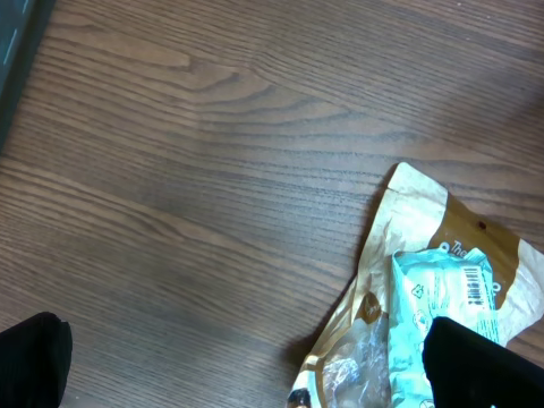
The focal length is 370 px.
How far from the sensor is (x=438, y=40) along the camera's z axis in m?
0.30

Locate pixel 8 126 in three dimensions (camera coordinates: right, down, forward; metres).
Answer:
(-0.209, -0.062, 0.274)

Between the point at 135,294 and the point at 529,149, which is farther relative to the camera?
the point at 529,149

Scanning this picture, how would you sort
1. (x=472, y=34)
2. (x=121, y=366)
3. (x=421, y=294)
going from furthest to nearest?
(x=472, y=34) → (x=121, y=366) → (x=421, y=294)

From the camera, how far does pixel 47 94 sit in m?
0.28

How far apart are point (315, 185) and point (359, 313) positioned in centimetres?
10.1

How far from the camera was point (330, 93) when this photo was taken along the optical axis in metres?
0.29

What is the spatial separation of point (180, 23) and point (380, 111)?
6.81 inches

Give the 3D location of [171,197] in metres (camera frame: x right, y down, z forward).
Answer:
(-0.079, -0.005, 0.285)

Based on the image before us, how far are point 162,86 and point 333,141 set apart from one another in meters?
0.14

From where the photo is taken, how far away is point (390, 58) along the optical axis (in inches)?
11.73

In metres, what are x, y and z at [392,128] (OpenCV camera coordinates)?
(0.094, -0.059, 0.297)

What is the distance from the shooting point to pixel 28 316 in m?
0.28

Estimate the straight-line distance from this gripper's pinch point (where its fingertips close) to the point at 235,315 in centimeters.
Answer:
20.1

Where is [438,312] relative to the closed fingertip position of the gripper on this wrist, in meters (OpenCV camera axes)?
(0.115, 0.036, 0.150)

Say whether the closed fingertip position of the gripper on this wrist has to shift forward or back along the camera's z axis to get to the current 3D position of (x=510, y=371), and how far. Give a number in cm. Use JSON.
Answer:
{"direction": "back", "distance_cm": 2.4}

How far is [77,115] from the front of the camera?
281mm

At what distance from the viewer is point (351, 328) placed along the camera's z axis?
265 mm

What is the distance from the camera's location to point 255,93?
0.29 m

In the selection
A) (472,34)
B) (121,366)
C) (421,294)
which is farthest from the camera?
(472,34)

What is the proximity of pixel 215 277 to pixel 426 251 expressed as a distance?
155 millimetres

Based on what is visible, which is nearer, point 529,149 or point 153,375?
point 153,375

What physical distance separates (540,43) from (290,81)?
0.651ft

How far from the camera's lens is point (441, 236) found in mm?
273

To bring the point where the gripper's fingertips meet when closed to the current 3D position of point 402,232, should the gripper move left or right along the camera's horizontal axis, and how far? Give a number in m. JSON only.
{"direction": "right", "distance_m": 0.101}

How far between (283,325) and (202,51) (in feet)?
0.74

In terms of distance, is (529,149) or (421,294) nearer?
(421,294)
